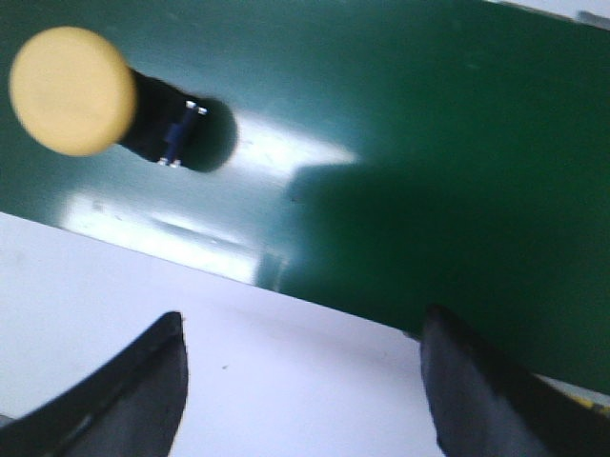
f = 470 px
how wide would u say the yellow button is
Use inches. 1.5 in
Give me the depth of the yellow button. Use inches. 5.7 in
